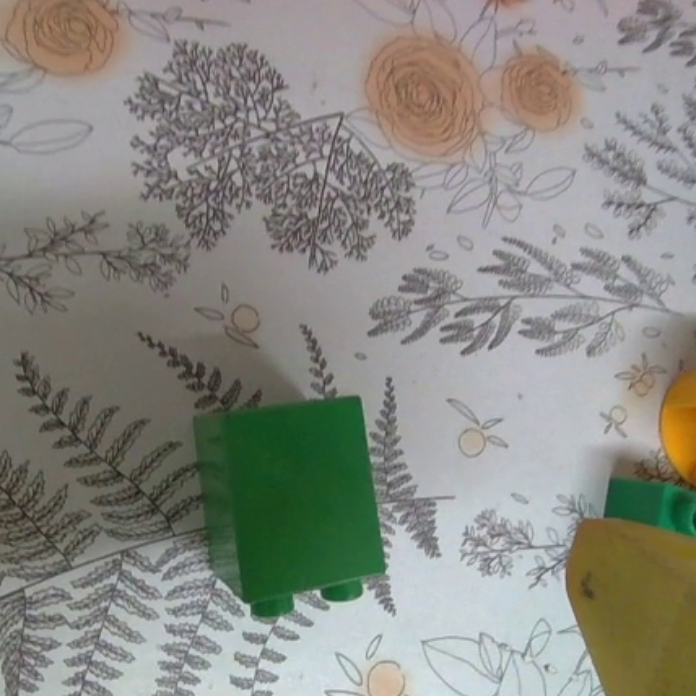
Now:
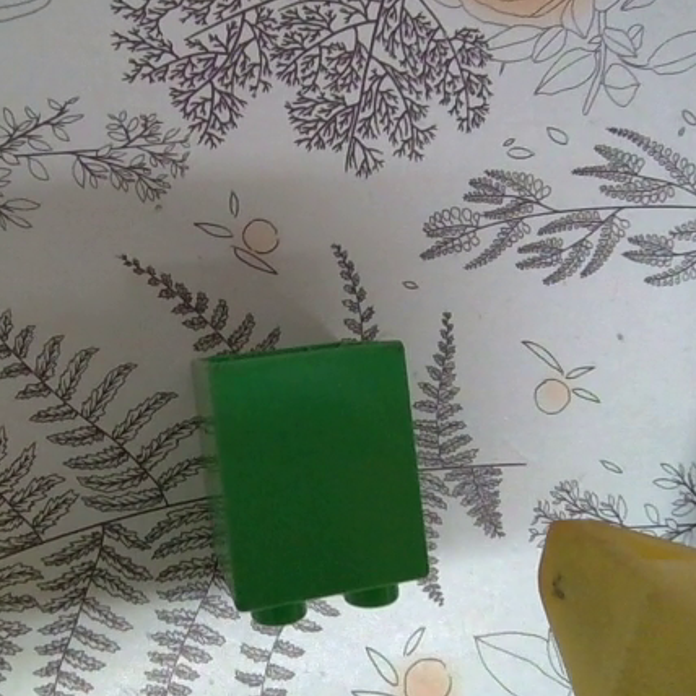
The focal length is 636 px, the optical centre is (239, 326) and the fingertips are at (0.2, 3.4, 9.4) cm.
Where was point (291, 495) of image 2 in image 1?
[282, 512]
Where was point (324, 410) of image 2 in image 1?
[305, 447]
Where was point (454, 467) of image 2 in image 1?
[399, 500]
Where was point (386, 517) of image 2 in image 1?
[353, 529]
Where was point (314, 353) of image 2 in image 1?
[297, 405]
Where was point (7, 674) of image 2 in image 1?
[40, 684]
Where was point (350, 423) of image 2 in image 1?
[324, 457]
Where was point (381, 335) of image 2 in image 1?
[341, 394]
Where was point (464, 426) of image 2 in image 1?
[406, 467]
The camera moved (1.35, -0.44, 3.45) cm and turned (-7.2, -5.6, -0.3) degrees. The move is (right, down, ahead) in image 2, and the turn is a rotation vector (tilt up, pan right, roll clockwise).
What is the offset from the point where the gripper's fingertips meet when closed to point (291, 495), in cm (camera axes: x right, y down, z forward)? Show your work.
Match in image 1: (282, 512)
Lens distortion: small
Corrected for the turn = (282, 512) rotated by (7.2, 5.6, 0.3) degrees = (342, 430)
Shift in y = 430 − 495 = -65 px
Pixels from centre = 430 − 326 = 104 px
Depth = (focal length × move down − pixels from centre × move ahead) ÷ shift = (636 × (-0.44) − 104 × 3.45) ÷ (-65) = (-279.84 − 358.8) ÷ (-65) = -638.64 ÷ (-65) = 9.8 cm
Right of the camera = (x − centre x) × depth ÷ focal length = (291 − 239) × 9.8 ÷ 636 = 0.8 cm
Down from the camera = (y − centre y) × depth ÷ focal length = (495 − 326) × 9.8 ÷ 636 = 2.6 cm
Offset = (right, down, depth) − fingertips = (0.8, 2.6, 9.8) − (0.2, 3.4, 9.4) = (0.6, -0.8, 0.4) cm
Is that point where the fingertips would close? maybe
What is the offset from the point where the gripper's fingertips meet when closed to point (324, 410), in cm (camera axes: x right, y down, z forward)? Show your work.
Match in image 1: (305, 447)
Lens distortion: small
Corrected for the turn = (305, 447) rotated by (7.2, 5.6, 0.3) degrees = (367, 367)
Shift in x = 367 − 324 = 43 px
Pixels from centre = 367 − 239 = 128 px
Depth = (focal length × move right − pixels from centre × move ahead) ÷ shift = (636 × 1.35 − 128 × 3.45) ÷ 43 = (858.6 − 441.6) ÷ 43 = 417 ÷ 43 = 9.7 cm
Right of the camera = (x − centre x) × depth ÷ focal length = (324 − 239) × 9.7 ÷ 636 = 1.3 cm
Down from the camera = (y − centre y) × depth ÷ focal length = (410 − 326) × 9.7 ÷ 636 = 1.3 cm
Offset = (right, down, depth) − fingertips = (1.3, 1.3, 9.7) − (0.2, 3.4, 9.4) = (1.1, -2.1, 0.3) cm
Is that point where the fingertips would close? maybe
